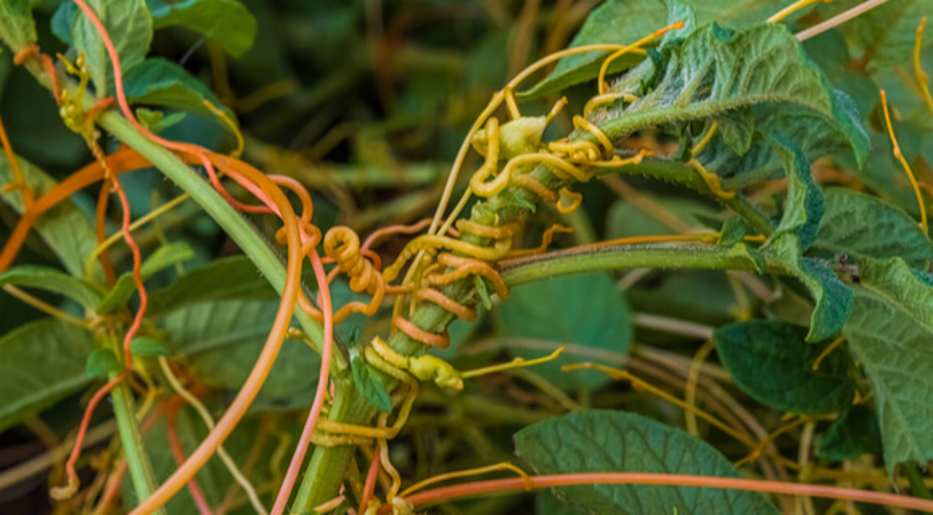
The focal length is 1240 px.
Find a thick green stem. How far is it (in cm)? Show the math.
Location: (628, 261)
Opposite edges: (502, 267), (776, 271)
Apparent size = √((776 - 502)² + (271 - 267)²) = 274 px
Real size ≈ 5.5 cm
Distance = focal length × real size / apparent size = 1240 × 5.5 / 274 = 24.9 cm
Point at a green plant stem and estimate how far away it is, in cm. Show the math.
Location: (206, 203)
Opposite edges: (13, 49), (348, 354)
Apparent size = √((348 - 13)² + (354 - 49)²) = 453 px
Real size ≈ 9.6 cm
Distance = focal length × real size / apparent size = 1240 × 9.6 / 453 = 26.3 cm
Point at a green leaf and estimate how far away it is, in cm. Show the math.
Location: (740, 98)
Opposite edges: (612, 89), (856, 111)
Apparent size = √((856 - 612)² + (111 - 89)²) = 245 px
Real size ≈ 4.7 cm
Distance = focal length × real size / apparent size = 1240 × 4.7 / 245 = 23.8 cm
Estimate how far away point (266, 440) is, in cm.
35.5
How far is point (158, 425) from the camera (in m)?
0.348
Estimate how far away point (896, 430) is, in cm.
27.2
